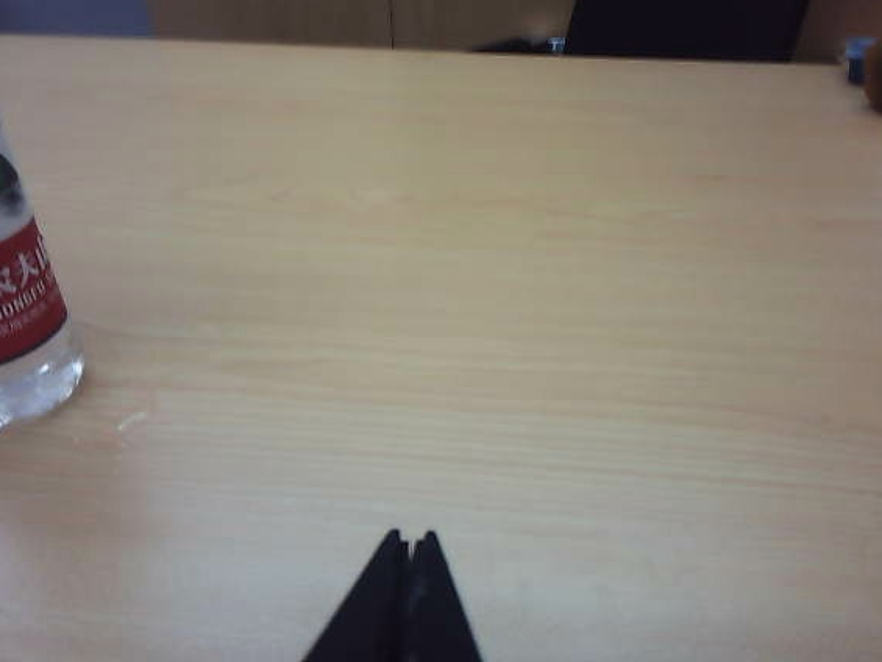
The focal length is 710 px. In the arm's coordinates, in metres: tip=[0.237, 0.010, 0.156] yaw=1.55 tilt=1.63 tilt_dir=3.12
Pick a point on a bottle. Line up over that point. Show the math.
Bottle: pixel (11, 295)
Where the gripper would land: below the picture
Offset right in the picture ≈ -0.178 m
Offset up in the picture ≈ 0.176 m
Picture right, in the arm's axes = (cos(yaw), sin(yaw)) = (cos(1.55), sin(1.55)) = (0.021, 1.000)
Picture up, in the arm's axes = (-sin(yaw), cos(yaw)) = (-1.000, 0.021)
Move = offset right × picture right + offset up × picture up = -0.178 × (0.021, 1.000) + 0.176 × (-1.000, 0.021) = (-0.180, -0.174) m
Target = tip + move = (0.237, 0.010) + (-0.180, -0.174) = (0.057, -0.164) m
Distance to move = √((-0.180)² + (-0.174)²) = 0.250 m
Lined up already (within 0.02 m)? 0.250 ≥ 0.02, so no
